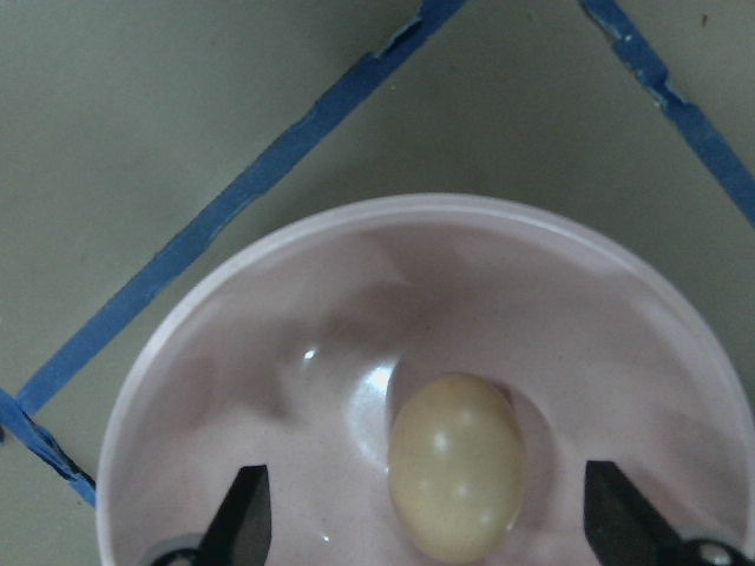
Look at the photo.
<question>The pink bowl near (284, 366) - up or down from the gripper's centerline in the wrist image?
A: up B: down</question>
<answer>A: up</answer>
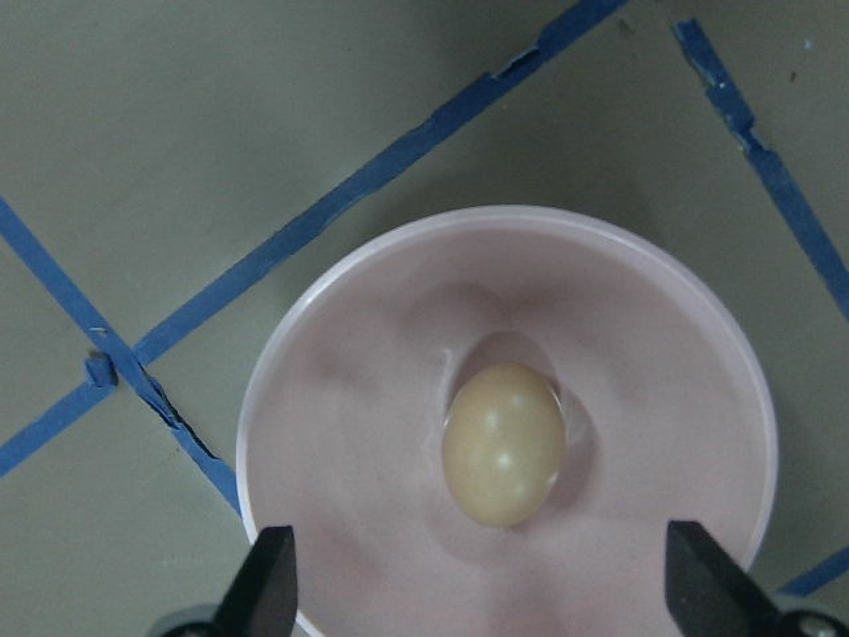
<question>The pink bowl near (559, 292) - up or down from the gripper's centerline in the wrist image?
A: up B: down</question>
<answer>A: up</answer>
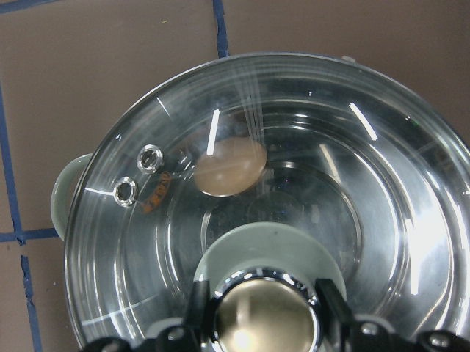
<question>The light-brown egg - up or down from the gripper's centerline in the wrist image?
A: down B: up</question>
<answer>B: up</answer>
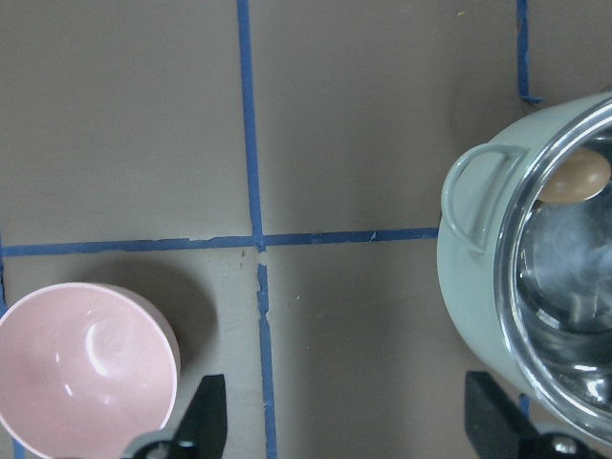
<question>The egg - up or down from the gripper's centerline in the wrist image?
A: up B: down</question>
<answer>A: up</answer>
